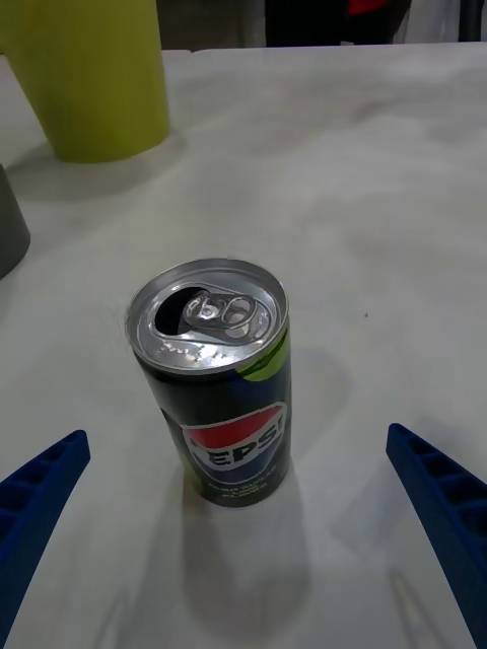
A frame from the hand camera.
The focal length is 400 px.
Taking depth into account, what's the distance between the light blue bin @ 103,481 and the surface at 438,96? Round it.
I can't find the light blue bin in this picture.
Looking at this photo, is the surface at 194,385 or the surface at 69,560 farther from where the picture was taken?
the surface at 69,560
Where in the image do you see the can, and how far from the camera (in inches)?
215,380, 4 inches
